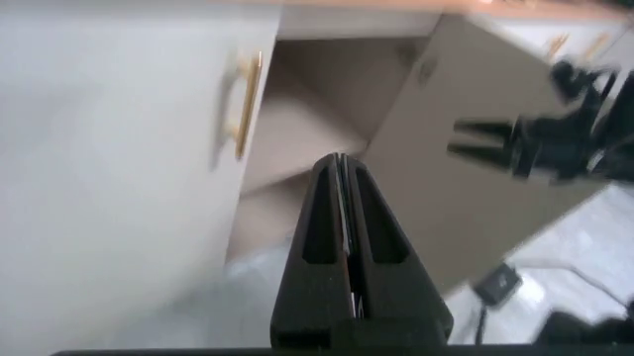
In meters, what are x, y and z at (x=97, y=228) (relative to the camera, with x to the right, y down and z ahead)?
(-0.258, 0.055, 0.380)

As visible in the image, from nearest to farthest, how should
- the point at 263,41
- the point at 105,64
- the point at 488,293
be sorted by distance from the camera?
the point at 105,64
the point at 263,41
the point at 488,293

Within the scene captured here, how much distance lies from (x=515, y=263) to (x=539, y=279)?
12.9cm

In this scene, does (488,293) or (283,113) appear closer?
(283,113)

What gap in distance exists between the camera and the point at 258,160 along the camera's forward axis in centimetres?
64.4

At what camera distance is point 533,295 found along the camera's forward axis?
1.301m

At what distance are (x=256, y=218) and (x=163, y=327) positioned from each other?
33.6cm

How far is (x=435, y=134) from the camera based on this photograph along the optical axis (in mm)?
689

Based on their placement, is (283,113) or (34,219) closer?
(34,219)

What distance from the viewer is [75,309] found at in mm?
469

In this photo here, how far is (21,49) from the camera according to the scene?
21.7 centimetres

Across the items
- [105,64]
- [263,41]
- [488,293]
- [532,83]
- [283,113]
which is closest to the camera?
[105,64]

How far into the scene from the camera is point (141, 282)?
21.22 inches

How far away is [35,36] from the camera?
0.217 m

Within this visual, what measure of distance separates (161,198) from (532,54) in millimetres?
603

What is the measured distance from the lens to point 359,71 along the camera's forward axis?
776 mm

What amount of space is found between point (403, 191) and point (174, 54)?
2.059ft

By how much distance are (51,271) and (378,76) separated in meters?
0.676

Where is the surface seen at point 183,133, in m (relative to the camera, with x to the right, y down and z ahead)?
(-0.151, -0.056, 0.368)

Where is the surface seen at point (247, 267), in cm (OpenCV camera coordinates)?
(-19.3, 23.8, 90.9)

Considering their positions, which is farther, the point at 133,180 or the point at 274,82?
the point at 274,82

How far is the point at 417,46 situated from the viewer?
0.640 meters

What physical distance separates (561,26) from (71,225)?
1.240m
